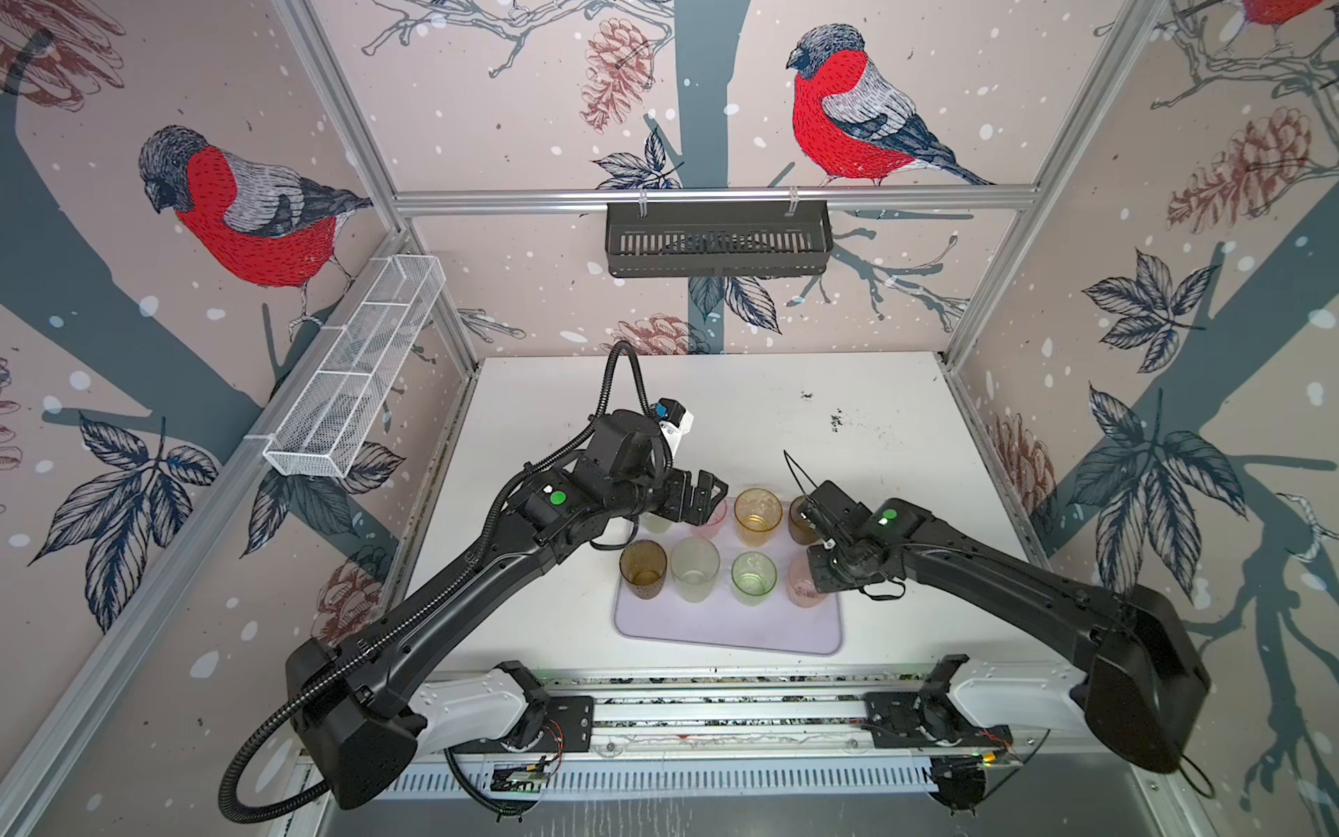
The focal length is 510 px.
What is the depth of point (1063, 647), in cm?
44.8
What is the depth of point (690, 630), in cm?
83.3
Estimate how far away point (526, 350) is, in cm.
123.7
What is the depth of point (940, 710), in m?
0.649
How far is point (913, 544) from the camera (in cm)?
55.6
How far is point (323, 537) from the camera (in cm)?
79.0
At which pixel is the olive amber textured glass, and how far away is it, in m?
(644, 566), 0.854 m
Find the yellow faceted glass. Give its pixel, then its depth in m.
(755, 514), 0.941 m
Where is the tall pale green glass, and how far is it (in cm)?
(694, 560), 81.6 cm
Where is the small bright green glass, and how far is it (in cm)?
(754, 574), 87.4 cm
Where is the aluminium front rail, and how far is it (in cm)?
(693, 699), 77.8 cm
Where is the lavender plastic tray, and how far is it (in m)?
(723, 584), 0.878 m
